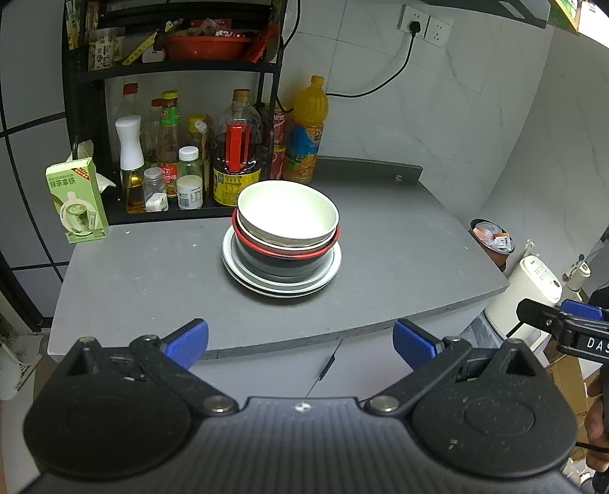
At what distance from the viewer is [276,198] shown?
0.466 meters

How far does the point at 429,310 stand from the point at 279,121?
1.738 feet

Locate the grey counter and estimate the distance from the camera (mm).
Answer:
(152,274), 442 mm

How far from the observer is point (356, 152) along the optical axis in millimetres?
811

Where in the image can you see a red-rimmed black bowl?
(286,257)

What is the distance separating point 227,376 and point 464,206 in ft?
3.948

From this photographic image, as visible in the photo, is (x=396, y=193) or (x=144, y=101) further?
(x=396, y=193)

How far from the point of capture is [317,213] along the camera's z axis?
1.484 feet

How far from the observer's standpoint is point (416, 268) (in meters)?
0.580

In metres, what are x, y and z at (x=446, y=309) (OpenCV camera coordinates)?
(0.303, 0.117, 0.532)

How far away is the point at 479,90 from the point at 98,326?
1.223 m

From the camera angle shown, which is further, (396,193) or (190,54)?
(396,193)

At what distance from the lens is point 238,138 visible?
1.571 ft

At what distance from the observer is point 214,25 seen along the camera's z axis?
0.348 m

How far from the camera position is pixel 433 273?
0.578 meters

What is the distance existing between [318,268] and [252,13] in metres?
0.555

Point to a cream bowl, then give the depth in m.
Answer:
(287, 211), 0.461 m

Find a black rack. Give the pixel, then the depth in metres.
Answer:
(91,76), 0.323 metres

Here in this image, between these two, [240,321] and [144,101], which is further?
[144,101]

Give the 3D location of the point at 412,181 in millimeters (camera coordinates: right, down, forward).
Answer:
(387, -252, 913)

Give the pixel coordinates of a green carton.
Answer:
(76, 201)

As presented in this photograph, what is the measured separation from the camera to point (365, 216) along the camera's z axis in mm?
685
